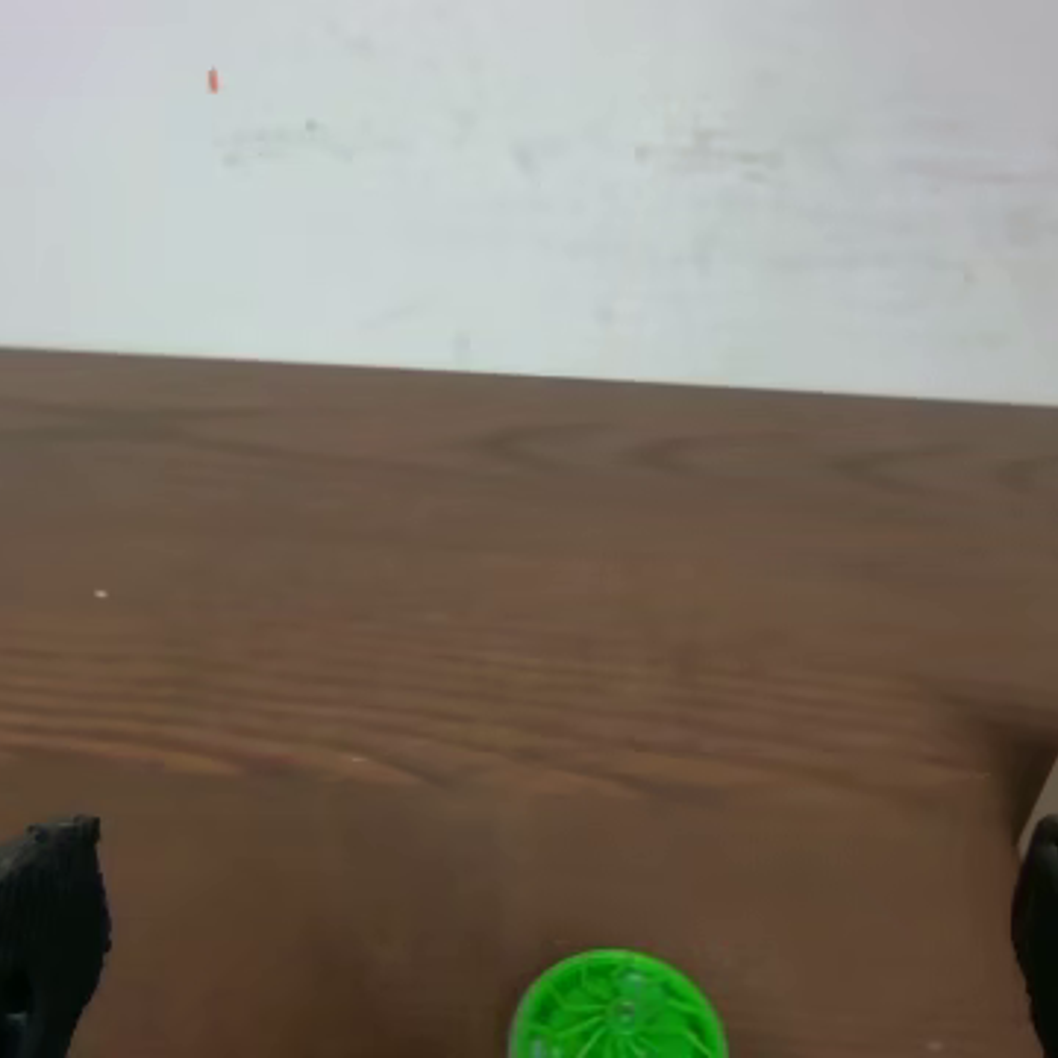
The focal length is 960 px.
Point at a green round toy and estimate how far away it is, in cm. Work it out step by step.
Position in the image: (612, 1009)
Endpoints: (518, 1003), (709, 1003)
Span in pixels = 709 - 518 = 191 px
Physical span: about 4.7 cm
Depth = focal length * physical span / span in pixels = 960 * 4.7 / 191 = 23.6 cm
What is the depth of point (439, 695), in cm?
35.8
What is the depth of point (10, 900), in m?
0.080
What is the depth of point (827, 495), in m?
0.501
